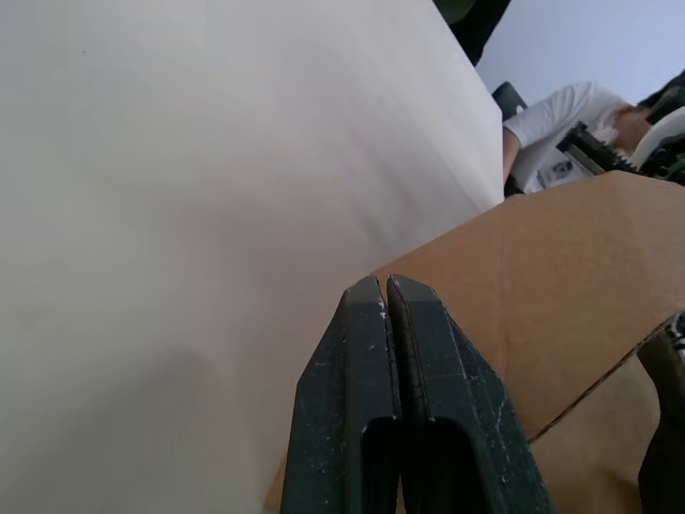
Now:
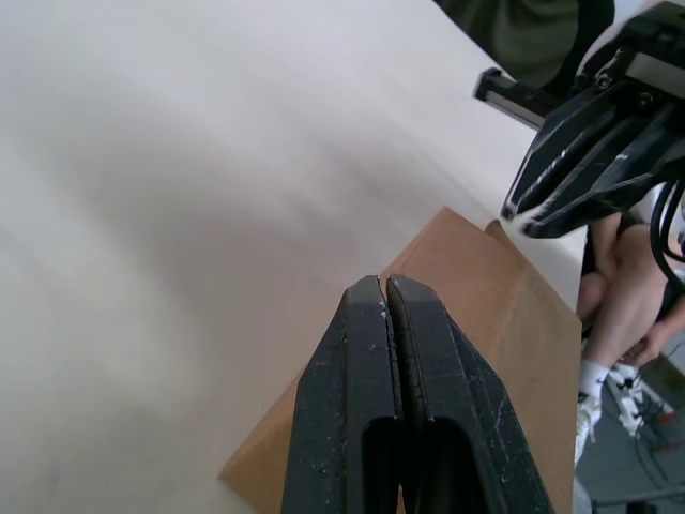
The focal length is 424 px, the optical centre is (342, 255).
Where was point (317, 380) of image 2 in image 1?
on the gripper
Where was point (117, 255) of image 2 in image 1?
[119, 251]
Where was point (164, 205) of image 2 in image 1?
[160, 166]
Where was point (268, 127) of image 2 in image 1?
[252, 53]
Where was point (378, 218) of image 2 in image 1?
[371, 183]
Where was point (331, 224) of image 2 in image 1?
[334, 191]
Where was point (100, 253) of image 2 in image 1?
[95, 250]
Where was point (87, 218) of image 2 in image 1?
[62, 191]
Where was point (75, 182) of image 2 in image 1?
[27, 125]
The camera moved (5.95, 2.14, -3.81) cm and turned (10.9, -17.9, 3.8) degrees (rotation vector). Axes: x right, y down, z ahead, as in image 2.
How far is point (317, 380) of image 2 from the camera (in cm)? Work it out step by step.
Same point in image 1: it moves with the camera, so can't triangulate
Estimated depth: about 6.4 cm
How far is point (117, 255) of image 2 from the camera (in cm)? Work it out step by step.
Same point in image 1: (119, 251)
Lens distortion: small
With the camera's turn undone = (119, 251) rotated by (-10.9, 17.9, -3.8) degrees = (269, 339)
Shift in x = 269 - 117 = 152 px
Pixels from centre = 269 - 342 = -73 px
Depth = (focal length * move right - pixels from centre * move ahead) / shift = (424 * 5.95 - (-73) * (-3.81)) / 152 = (2522.8 - 278.13) / 152 = 2244.67 / 152 = 14.8 cm
